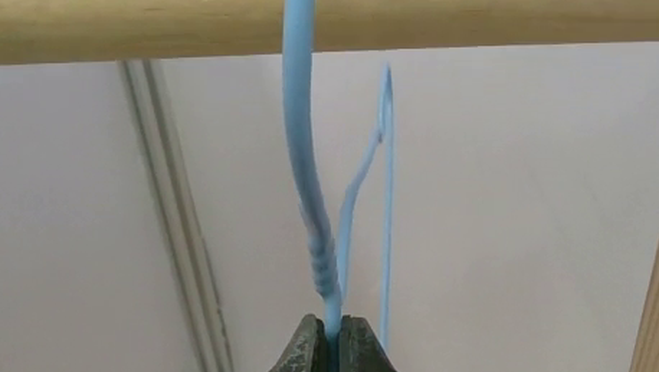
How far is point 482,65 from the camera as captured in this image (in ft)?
1.396

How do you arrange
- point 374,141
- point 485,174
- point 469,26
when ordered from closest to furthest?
point 469,26, point 485,174, point 374,141

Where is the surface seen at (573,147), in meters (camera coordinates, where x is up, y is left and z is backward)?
(0.025, -0.159, -0.402)

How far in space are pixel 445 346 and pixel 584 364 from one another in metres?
0.127

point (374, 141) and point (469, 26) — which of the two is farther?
point (374, 141)

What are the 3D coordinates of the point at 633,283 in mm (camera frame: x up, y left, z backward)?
(-66, -205, -404)

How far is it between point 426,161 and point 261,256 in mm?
255

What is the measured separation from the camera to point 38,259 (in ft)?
1.956

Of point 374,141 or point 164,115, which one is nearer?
point 374,141

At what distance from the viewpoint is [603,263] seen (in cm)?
41.4

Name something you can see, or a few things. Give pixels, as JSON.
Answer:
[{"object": "blue wire hanger", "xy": [305, 138]}]

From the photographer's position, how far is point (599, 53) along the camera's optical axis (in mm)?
372

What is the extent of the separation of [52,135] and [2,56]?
1.573 feet

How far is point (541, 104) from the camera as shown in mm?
407

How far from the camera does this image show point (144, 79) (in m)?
0.629

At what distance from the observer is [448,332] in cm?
53.0

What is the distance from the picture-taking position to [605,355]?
1.434 feet

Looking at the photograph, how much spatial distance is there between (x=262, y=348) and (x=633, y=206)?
475mm
